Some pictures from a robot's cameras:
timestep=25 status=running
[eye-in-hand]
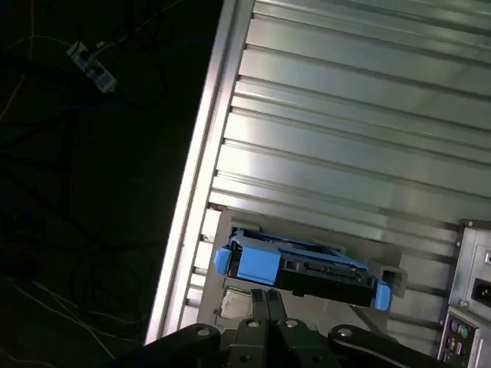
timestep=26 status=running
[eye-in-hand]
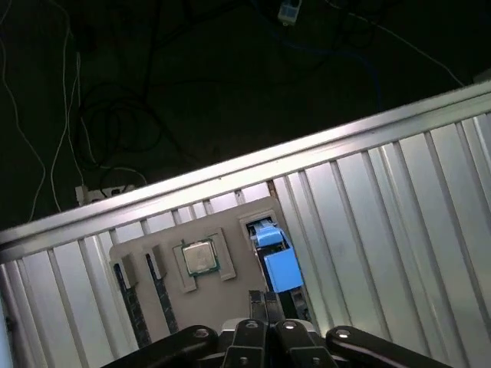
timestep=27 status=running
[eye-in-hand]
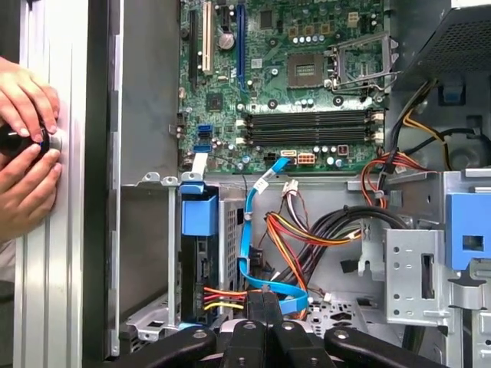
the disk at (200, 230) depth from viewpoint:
0.227 metres.
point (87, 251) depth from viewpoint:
0.228 metres.
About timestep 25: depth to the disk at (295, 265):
0.209 metres.
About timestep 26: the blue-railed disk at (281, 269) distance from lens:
0.204 metres.
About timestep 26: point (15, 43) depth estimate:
1.232 metres.
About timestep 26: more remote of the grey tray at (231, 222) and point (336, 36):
Point (336, 36).
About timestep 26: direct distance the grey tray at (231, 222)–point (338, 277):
0.145 metres.
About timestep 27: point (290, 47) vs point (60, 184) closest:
Point (290, 47).
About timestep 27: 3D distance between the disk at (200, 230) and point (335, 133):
0.197 metres.
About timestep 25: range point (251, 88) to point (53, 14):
1.306 metres.
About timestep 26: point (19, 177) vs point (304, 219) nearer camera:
Point (304, 219).
